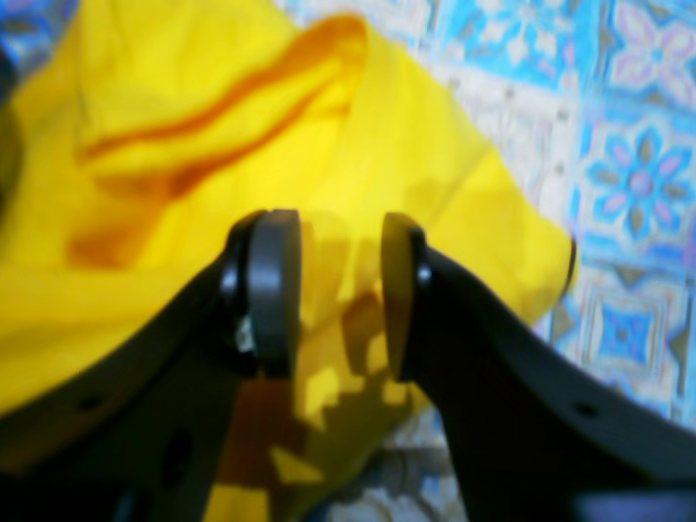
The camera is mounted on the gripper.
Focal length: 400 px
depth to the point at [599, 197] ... 0.22 meters
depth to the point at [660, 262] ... 0.22 meters
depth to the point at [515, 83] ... 0.22 meters
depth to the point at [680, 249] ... 0.22 meters
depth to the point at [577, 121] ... 0.22 meters
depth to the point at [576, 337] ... 0.21 meters
